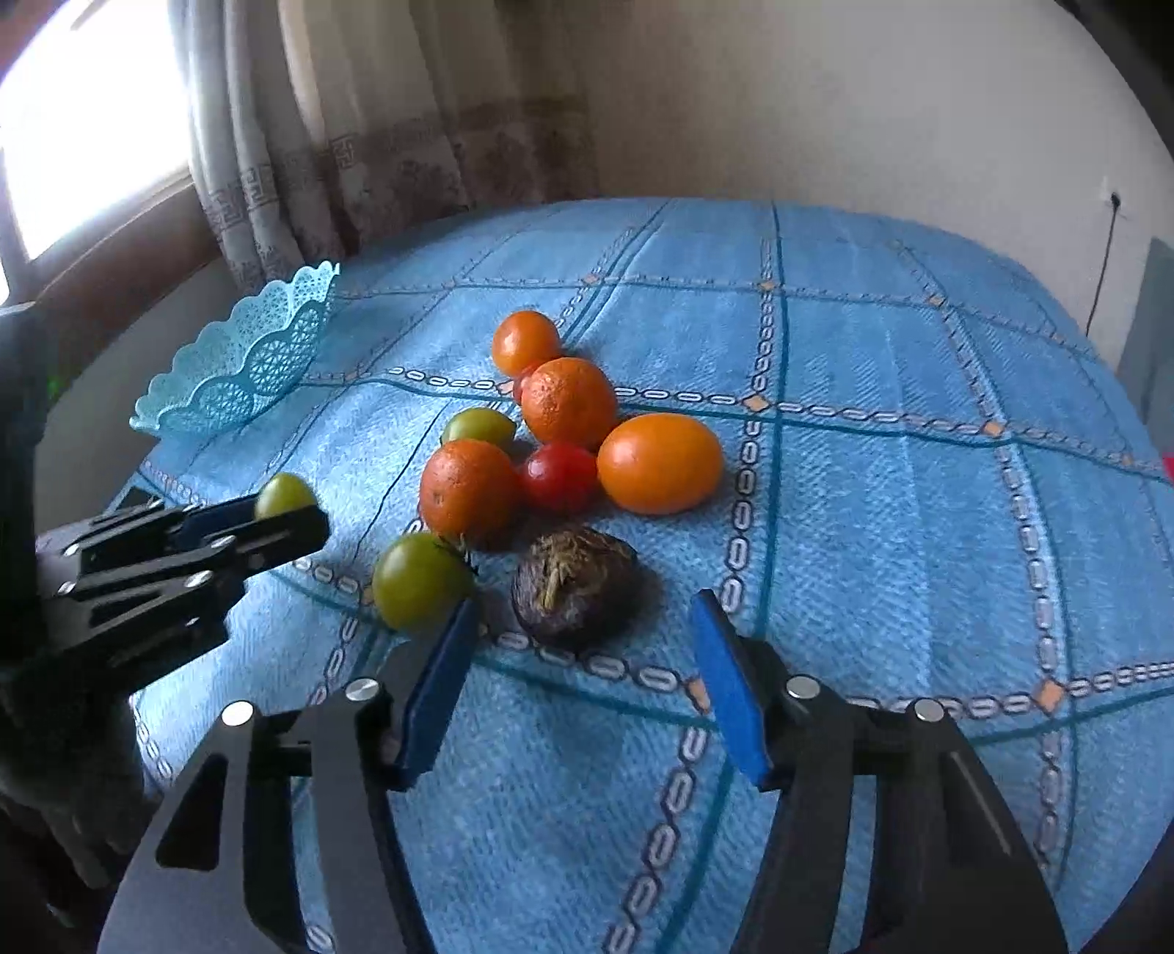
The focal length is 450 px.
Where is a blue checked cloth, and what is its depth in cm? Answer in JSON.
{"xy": [943, 508], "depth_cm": 13.5}
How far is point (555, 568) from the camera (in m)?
0.126
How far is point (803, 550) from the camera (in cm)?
14.1
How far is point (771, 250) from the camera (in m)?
0.306
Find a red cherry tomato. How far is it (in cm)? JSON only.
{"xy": [560, 481], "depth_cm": 15.7}
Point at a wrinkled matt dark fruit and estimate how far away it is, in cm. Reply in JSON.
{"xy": [577, 581], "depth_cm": 12.6}
